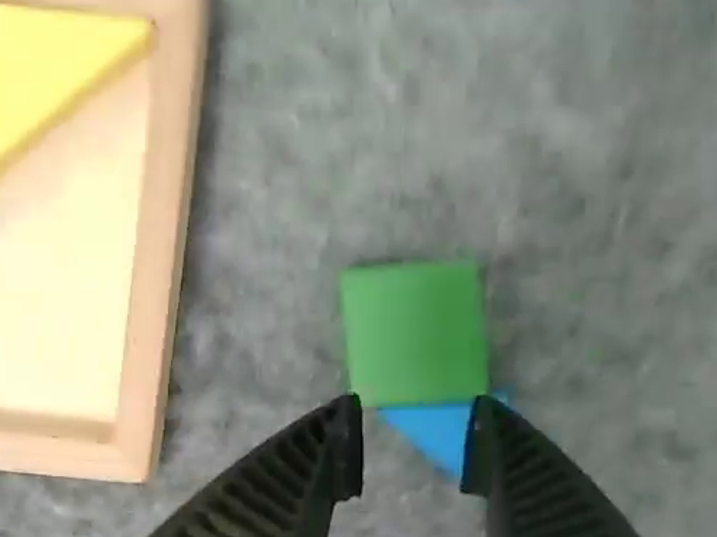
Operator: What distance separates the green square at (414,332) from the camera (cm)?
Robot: 16.8 centimetres.
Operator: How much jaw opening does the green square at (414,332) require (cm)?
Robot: I'd put it at 3.6 centimetres.
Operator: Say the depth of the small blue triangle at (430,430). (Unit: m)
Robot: The depth is 0.171 metres.
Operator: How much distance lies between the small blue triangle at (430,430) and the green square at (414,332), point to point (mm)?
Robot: ~26 millimetres
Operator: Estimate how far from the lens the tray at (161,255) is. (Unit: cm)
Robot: About 16.3 centimetres from the camera.
